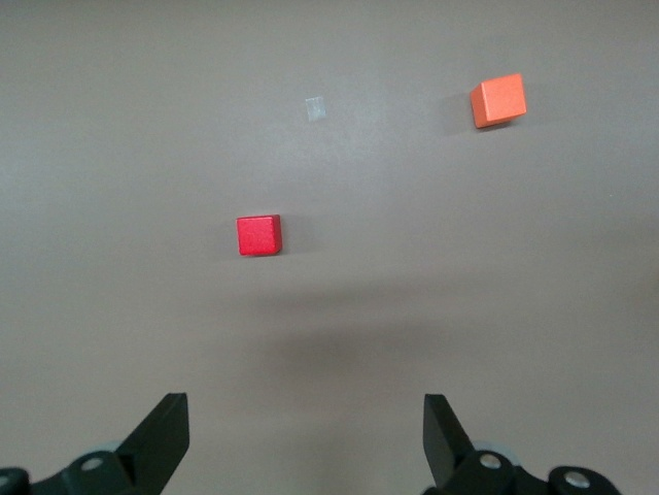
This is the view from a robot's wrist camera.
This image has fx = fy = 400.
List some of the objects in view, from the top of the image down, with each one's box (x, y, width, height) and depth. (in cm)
orange cube: [471, 73, 56, 55]; 49.3 cm
clear tape piece: [306, 96, 20, 27]; 54.8 cm
red cube: [237, 214, 45, 42]; 51.8 cm

